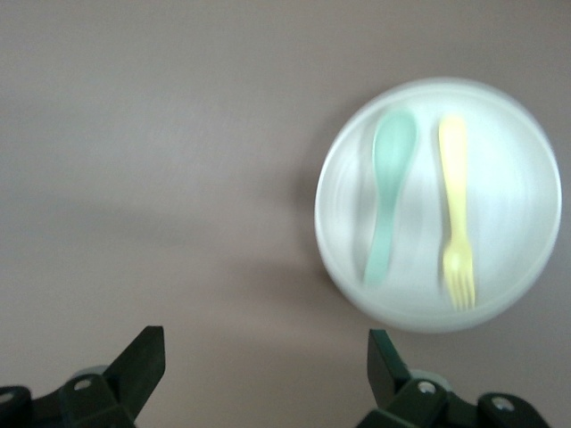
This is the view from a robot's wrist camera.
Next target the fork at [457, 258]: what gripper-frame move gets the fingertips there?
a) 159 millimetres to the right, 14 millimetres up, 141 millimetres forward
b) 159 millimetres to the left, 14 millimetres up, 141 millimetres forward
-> a
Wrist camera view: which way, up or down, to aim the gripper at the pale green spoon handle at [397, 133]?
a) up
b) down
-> a
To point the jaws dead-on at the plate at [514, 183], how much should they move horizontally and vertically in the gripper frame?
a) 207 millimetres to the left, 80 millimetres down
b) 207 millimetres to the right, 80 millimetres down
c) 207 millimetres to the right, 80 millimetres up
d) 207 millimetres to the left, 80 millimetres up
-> c
